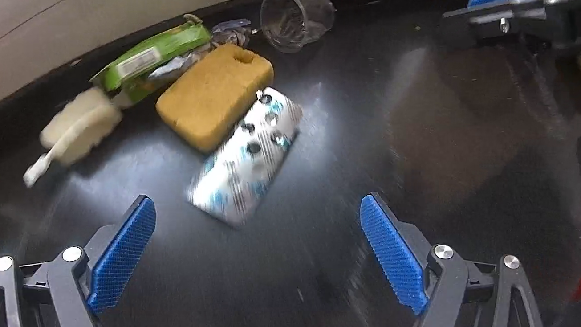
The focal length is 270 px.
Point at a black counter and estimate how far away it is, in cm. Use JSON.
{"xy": [343, 300], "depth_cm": 15.5}
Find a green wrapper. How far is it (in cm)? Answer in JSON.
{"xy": [152, 55], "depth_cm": 22.9}
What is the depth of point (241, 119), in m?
0.224
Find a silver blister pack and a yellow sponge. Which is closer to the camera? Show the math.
Silver blister pack: pixel (246, 157), depth ~ 20.3 cm
Yellow sponge: pixel (214, 95), depth ~ 22.5 cm
Compare the depths: 20.3 < 22.5
Closer to the camera: silver blister pack
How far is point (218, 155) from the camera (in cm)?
20.6
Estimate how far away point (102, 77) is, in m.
0.222
